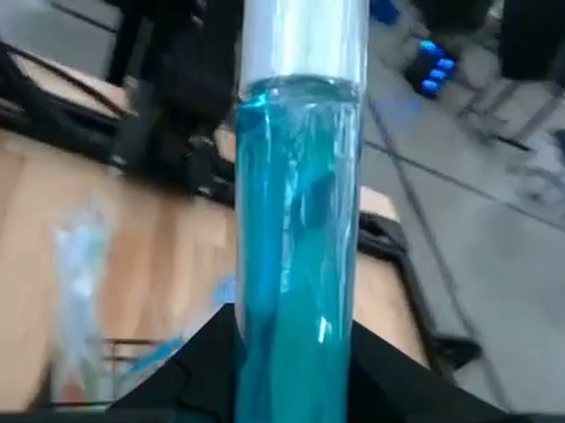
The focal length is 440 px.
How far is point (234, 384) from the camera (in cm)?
7.3
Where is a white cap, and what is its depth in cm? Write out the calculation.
Pixel: (305, 34)
Edge pixels: (242, 43), (366, 45)
Size in pixels = √((366 - 242)² + (45 - 43)²) = 124 px
True size ≈ 2.1 cm
Depth = focal length × true size / size in pixels = 440 × 2.1 / 124 = 7.5 cm
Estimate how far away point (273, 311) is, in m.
0.069
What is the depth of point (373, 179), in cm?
286.9
